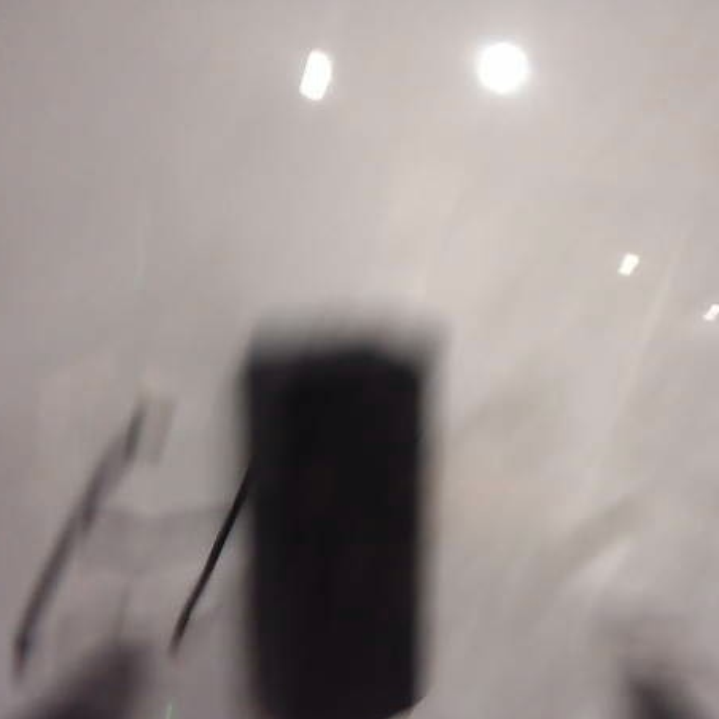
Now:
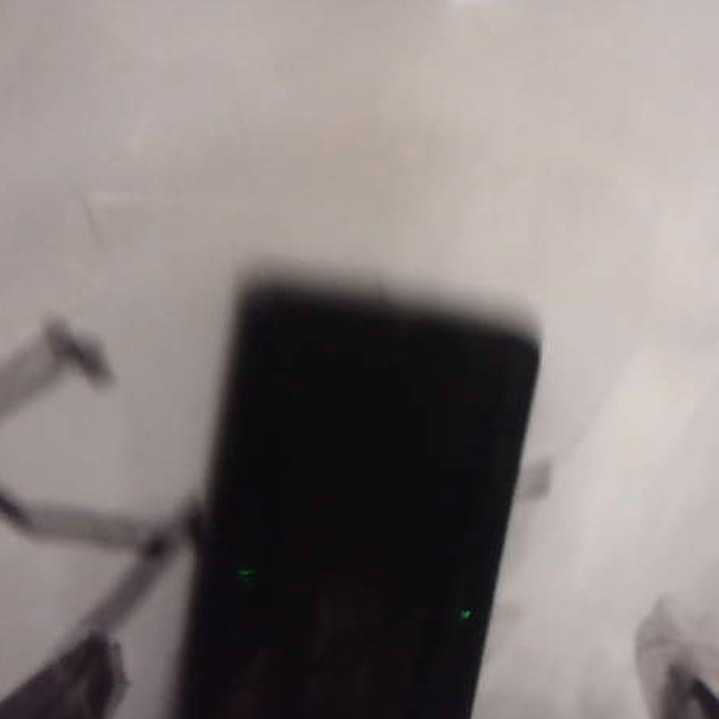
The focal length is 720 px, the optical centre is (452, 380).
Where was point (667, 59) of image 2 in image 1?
[457, 185]
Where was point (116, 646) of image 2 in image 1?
[221, 619]
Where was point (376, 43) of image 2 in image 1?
[295, 224]
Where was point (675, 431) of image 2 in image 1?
[500, 393]
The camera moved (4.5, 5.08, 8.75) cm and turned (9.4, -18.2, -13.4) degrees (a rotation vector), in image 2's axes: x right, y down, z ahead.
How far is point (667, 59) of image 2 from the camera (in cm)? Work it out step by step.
Match in image 1: (457, 185)
Lens distortion: small
With the camera's turn undone = (457, 185) rotated by (-9.4, 18.2, 13.4) degrees = (723, 333)
Shift in y = 333 - 59 = 274 px
Pixels from centre = 333 - 380 = -47 px
Depth = (focal length * move down - pixels from centre * move ahead) / shift = (720 * 5.08 - (-47) * 8.75) / 274 = (3657.6 - (-411.25)) / 274 = 4068.85 / 274 = 14.8 cm
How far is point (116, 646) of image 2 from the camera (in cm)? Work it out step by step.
Match in image 1: (221, 619)
Lens distortion: small
With the camera's turn undone = (221, 619) rotated by (-9.4, 18.2, 13.4) degrees = (387, 703)
Shift in x = 387 - 116 = 271 px
Pixels from centre = 387 - 452 = -65 px
Depth = (focal length * move right - pixels from centre * move ahead) / shift = (720 * 4.5 - (-65) * 8.75) / 271 = (3240 - (-568.75)) / 271 = 3808.75 / 271 = 14.1 cm
